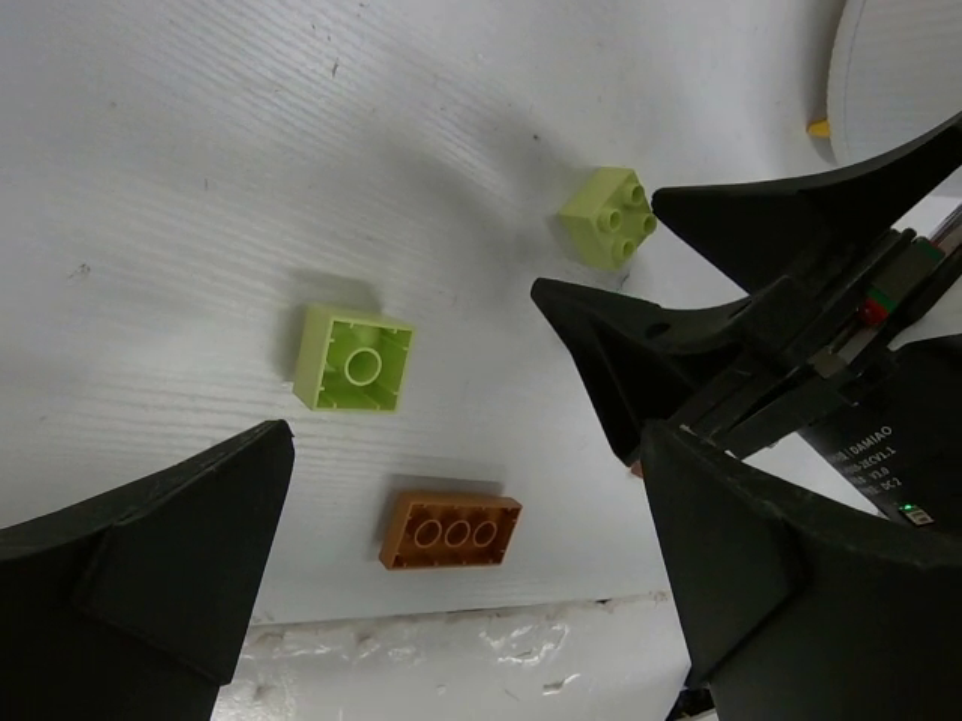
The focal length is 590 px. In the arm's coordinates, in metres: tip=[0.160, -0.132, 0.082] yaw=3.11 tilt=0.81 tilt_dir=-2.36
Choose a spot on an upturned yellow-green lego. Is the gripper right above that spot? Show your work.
Upturned yellow-green lego: at (355, 361)
Where the gripper would land: (363, 370)
Offset right in the picture ≈ -0.001 m
Offset up in the picture ≈ 0.002 m
Picture right, in the arm's axes = (cos(yaw), sin(yaw)) = (cos(3.11), sin(3.11)) = (-1.000, 0.032)
Picture up, in the arm's axes = (-sin(yaw), cos(yaw)) = (-0.032, -1.000)
Move = offset right × picture right + offset up × picture up = -0.001 × (-1.000, 0.032) + 0.002 × (-0.032, -1.000) = (0.001, -0.002) m
Target = tip + move = (0.160, -0.132) + (0.001, -0.002) = (0.161, -0.134) m
Length of the move = √(0.001² + (-0.002)²) = 0.002 m
Lined up (within 0.02 m)? 0.002 < 0.02, so yes
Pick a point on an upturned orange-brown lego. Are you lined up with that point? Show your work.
Upturned orange-brown lego: at (450, 530)
Where the gripper would land: (363, 370)
Offset right in the picture ≈ 0.038 m
Offset up in the picture ≈ -0.084 m
Picture right, in the arm's axes = (cos(yaw), sin(yaw)) = (cos(3.11), sin(3.11)) = (-1.000, 0.032)
Picture up, in the arm's axes = (-sin(yaw), cos(yaw)) = (-0.032, -1.000)
Move = offset right × picture right + offset up × picture up = 0.038 × (-1.000, 0.032) + (-0.084) × (-0.032, -1.000) = (-0.035, 0.085) m
Target = tip + move = (0.160, -0.132) + (-0.035, 0.085) = (0.125, -0.047) m
Length of the move = √((-0.035)² + 0.085²) = 0.092 m
Lined up (within 0.02 m)? 0.092 ≥ 0.02, so no
